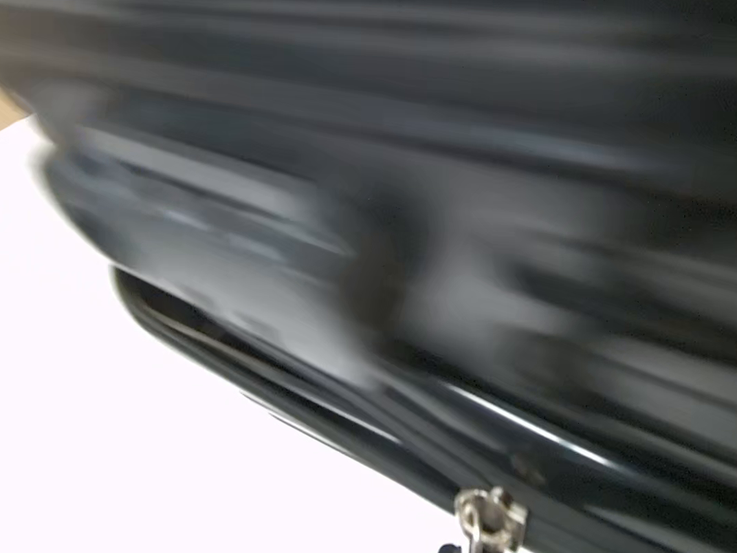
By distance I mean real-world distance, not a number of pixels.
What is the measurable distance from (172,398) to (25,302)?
0.15 metres

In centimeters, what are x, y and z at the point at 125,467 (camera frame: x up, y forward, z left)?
(-9.1, 25.5, 12.0)

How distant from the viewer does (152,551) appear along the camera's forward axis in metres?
0.22

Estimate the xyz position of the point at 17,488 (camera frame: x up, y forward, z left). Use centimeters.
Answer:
(-10.3, 26.8, 17.5)

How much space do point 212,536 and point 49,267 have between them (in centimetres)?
24.5

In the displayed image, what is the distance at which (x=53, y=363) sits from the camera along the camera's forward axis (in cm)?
31.5

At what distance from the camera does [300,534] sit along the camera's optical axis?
206 mm

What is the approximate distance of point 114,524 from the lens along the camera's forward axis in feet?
0.78

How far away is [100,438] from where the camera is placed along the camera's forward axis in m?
0.27

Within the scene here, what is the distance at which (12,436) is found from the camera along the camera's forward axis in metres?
0.29

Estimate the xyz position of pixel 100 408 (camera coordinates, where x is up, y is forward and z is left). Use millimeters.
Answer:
(-70, 283, 144)

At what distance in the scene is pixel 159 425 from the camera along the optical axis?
265mm

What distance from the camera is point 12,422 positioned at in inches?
11.66

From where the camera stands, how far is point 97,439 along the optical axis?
27.1 cm
